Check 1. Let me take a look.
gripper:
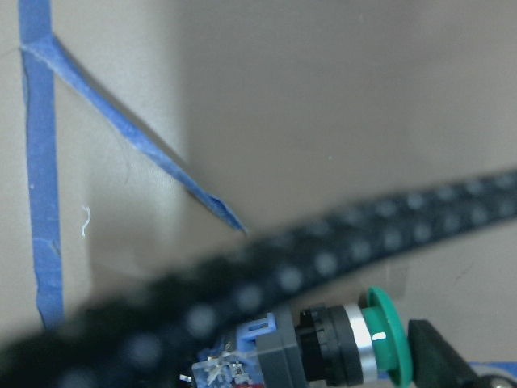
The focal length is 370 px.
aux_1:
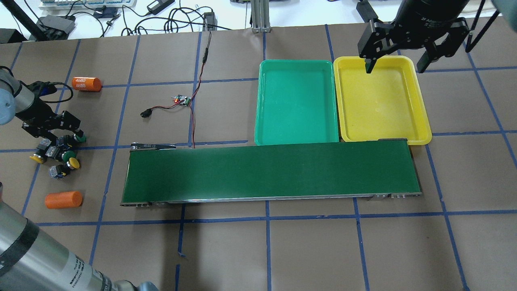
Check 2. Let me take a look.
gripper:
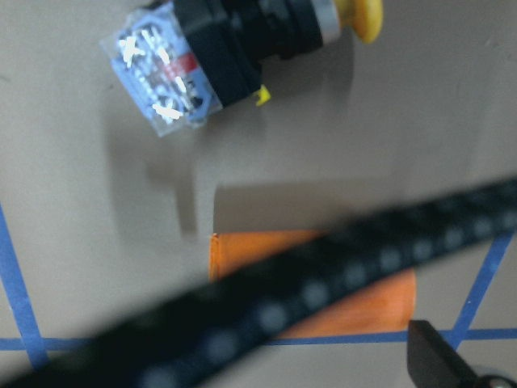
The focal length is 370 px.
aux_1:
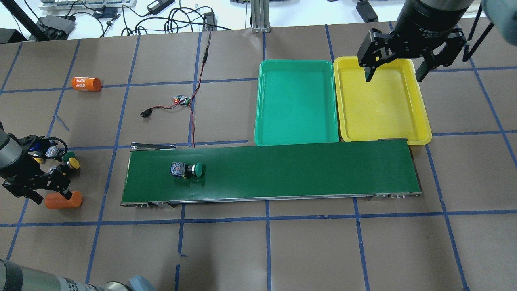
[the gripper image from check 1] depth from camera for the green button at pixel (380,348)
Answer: 5.3 in
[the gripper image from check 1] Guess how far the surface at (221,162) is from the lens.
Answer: 5.6 in
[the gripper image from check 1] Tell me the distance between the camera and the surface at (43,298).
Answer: 5.8 in
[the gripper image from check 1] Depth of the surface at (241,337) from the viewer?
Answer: 5.2 in
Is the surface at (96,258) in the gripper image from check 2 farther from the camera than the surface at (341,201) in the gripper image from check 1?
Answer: yes
